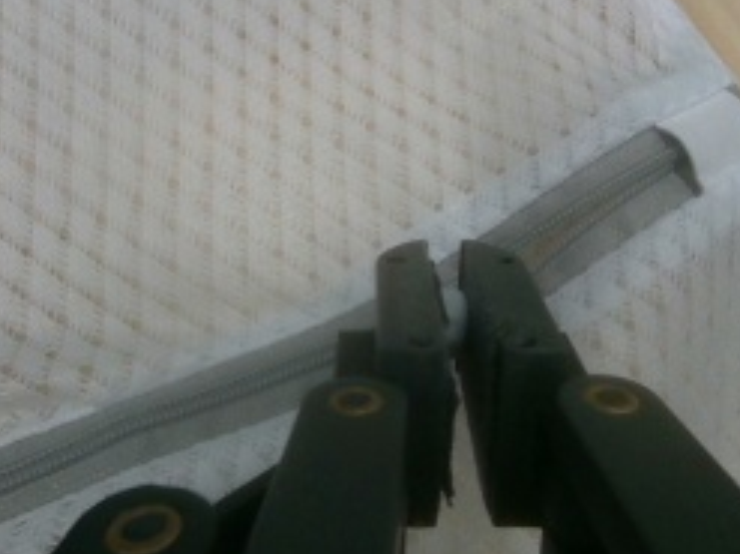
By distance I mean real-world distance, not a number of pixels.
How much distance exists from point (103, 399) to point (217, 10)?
8.1 cm

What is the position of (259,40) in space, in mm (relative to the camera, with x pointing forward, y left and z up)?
(135, 23, 50)

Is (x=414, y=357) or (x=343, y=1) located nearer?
(x=414, y=357)

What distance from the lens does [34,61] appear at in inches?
5.12

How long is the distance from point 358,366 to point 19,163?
0.088 m

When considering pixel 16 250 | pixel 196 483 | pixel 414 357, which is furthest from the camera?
pixel 16 250

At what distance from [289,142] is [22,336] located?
0.063 meters

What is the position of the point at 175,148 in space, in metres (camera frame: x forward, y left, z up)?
(0.131, 0.039, 0.026)

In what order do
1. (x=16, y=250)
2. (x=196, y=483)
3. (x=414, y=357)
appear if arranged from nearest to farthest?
(x=414, y=357), (x=196, y=483), (x=16, y=250)

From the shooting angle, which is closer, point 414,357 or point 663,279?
point 414,357

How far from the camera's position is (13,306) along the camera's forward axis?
4.86 inches

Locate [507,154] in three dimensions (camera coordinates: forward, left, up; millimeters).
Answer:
(137, -29, 26)

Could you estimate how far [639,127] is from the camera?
0.139 metres

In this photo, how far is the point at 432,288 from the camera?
3.48 inches

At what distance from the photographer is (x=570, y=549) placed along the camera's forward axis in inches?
2.63

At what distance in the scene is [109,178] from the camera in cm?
12.9

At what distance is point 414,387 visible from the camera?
76mm

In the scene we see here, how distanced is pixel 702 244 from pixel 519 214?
0.145 ft

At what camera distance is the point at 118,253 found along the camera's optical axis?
0.416 ft

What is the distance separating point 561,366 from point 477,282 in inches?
0.74

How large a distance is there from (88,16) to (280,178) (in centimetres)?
5.1

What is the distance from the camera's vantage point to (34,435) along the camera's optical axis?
0.101 metres

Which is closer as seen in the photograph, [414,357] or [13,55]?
[414,357]
